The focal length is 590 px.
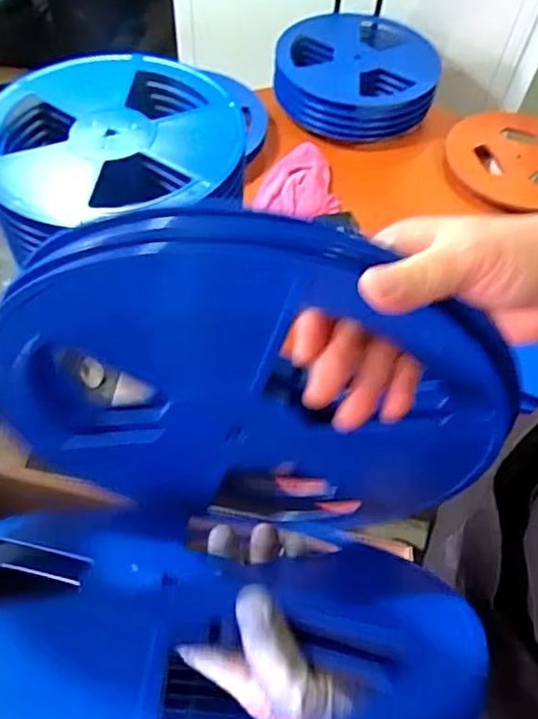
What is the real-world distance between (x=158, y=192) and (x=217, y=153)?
8.2 centimetres

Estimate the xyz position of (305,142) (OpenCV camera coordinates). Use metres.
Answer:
(0.070, -0.412, 1.122)

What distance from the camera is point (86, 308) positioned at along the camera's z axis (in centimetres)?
30.2

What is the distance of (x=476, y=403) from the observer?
337mm

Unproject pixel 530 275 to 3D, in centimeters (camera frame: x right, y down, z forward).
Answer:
(11.9, -3.8, 27.0)

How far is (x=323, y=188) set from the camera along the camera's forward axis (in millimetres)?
1040

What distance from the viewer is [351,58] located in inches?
44.43

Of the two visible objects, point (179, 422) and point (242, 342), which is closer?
point (242, 342)

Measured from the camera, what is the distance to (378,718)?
0.227 meters

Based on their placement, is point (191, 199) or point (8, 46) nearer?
point (191, 199)

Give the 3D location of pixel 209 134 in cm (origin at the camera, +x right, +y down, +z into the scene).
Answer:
(-7.2, -27.3, 71.2)

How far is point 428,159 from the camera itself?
114.6 cm

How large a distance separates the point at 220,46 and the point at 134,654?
61.02 inches

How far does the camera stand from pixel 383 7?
1230mm

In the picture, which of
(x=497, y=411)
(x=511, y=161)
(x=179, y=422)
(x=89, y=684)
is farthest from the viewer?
(x=511, y=161)

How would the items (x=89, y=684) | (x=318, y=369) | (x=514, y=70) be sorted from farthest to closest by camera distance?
(x=514, y=70), (x=318, y=369), (x=89, y=684)

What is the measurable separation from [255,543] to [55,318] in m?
0.187

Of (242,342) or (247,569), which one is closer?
(242,342)

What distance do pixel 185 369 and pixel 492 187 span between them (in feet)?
3.024

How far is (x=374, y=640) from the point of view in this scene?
284mm

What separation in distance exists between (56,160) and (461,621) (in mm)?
624

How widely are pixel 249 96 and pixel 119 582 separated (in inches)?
40.01

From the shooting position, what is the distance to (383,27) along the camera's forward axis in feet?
3.900
